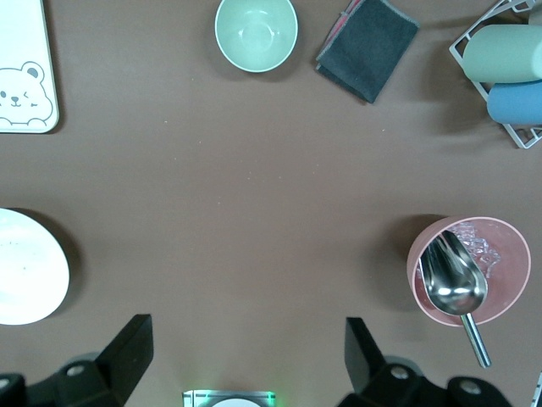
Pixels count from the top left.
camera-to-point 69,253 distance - 60.8 centimeters
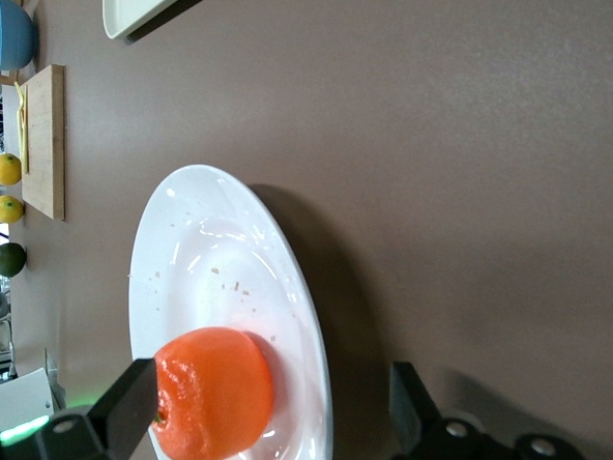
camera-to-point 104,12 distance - 40.3 centimeters
